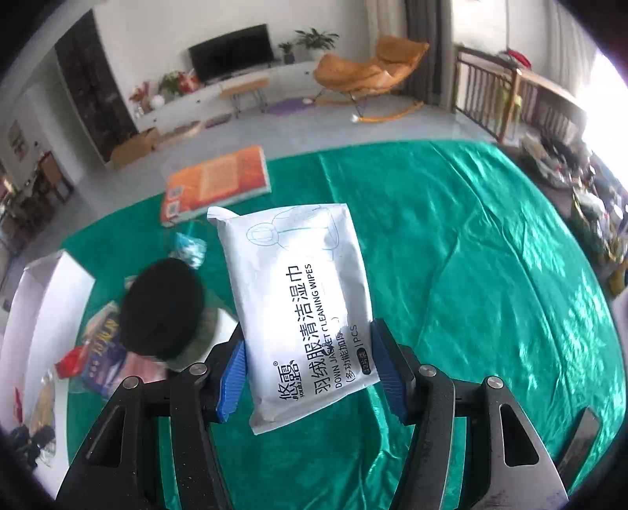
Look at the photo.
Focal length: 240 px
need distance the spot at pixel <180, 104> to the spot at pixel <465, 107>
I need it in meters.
2.85 meters

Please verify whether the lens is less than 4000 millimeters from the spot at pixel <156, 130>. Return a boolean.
true

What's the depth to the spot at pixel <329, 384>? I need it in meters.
0.10 meters

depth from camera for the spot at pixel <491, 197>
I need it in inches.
12 inches

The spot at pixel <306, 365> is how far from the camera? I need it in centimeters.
10 centimeters

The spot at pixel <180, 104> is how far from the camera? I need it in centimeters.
198 centimeters

